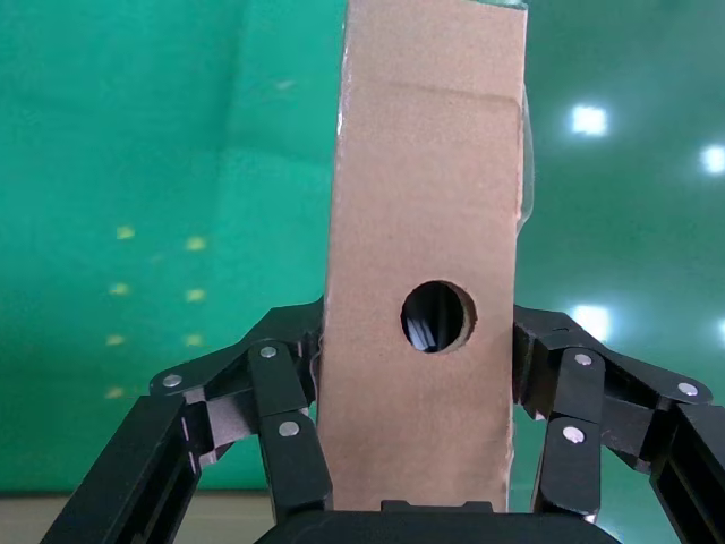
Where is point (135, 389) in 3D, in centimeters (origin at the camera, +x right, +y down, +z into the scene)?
(-22.6, 11.7, 49.8)

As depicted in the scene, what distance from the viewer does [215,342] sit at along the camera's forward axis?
0.526 metres

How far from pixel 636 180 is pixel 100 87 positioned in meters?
0.722

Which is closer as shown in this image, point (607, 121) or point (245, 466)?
point (245, 466)

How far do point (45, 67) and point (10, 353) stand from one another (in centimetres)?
29.8

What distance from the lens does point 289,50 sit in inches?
24.23

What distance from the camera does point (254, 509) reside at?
48.4cm

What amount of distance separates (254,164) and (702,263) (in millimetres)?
679

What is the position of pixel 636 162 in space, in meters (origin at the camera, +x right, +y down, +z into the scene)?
(0.418, -0.167, 0.736)

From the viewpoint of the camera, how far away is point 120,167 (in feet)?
1.750

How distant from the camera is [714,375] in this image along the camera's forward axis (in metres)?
0.700

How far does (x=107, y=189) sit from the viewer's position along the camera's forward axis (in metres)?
0.525

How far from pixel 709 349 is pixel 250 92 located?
0.735 metres

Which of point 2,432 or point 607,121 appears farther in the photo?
point 607,121

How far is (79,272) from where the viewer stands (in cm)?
50.2

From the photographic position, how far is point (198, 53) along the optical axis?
1.907ft

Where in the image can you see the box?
[426, 204]
